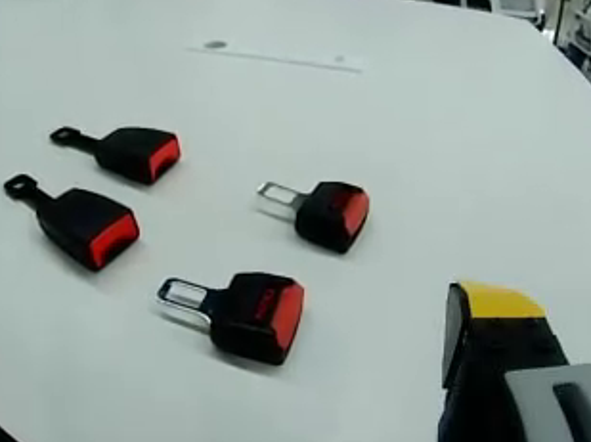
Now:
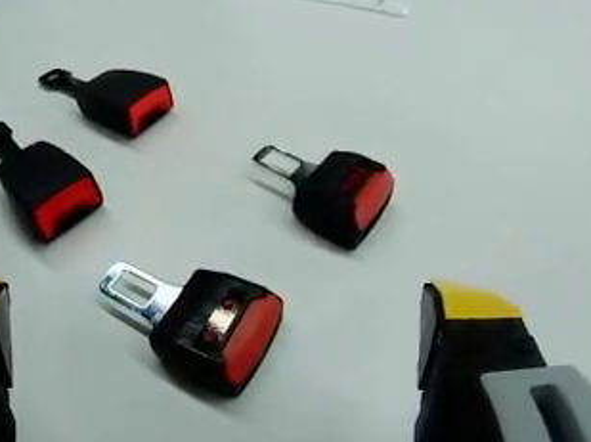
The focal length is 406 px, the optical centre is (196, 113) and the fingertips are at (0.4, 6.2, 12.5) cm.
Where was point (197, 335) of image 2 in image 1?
[248, 316]
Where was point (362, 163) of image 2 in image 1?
[344, 188]
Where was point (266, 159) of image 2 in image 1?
[268, 193]
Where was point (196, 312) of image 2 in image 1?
[243, 302]
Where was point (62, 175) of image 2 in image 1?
[104, 214]
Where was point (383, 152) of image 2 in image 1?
[358, 181]
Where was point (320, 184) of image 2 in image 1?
[314, 208]
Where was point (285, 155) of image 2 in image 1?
[283, 189]
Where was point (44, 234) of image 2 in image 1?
[95, 264]
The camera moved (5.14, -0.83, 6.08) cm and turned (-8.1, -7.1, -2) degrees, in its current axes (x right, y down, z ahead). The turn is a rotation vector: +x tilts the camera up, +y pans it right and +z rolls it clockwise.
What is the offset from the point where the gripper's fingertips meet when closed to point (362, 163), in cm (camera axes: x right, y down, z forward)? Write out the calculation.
In image 1: (344, 188)
Lens distortion: small
With the camera's turn undone = (344, 188) rotated by (8.1, 7.1, 2) degrees = (399, 138)
Parallax in x = 399 − 362 = 37 px
Pixels from centre = 399 − 196 = 203 px
Depth = (focal length × move right − pixels from centre × move ahead) ÷ parallax = (406 × 5.14 − 203 × 6.08) ÷ 37 = (2086.84 − 1234.24) ÷ 37 = 852.6 ÷ 37 = 23.0 cm
Right of the camera ≈ 10.0 cm
Down from the camera ≈ 3.0 cm
Offset = (right, down, depth) − fingertips = (10.0, 3.0, 23.0) − (0.4, 6.2, 12.5) = (9.6, -3.2, 10.5) cm
Would the fingertips close on that exact spot? no
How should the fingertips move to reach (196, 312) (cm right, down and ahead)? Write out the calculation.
In image 1: (243, 302)
Lens distortion: noticeable, but triangulation still works here
With the camera's turn undone = (243, 302) rotated by (8.1, 7.1, 2) degrees = (286, 241)
Parallax in x = 286 − 196 = 90 px
Pixels from centre = 286 − 196 = 90 px
Depth = (focal length × move right − pixels from centre × move ahead) ÷ parallax = (406 × 5.14 − 90 × 6.08) ÷ 90 = (2086.84 − 547.2) ÷ 90 = 1539.64 ÷ 90 = 17.1 cm
Right of the camera ≈ 0.0 cm
Down from the camera ≈ 9.2 cm
Offset = (right, down, depth) − fingertips = (0.0, 9.2, 17.1) − (0.4, 6.2, 12.5) = (-0.4, 3.0, 4.6) cm
Would the fingertips close on that exact spot? no
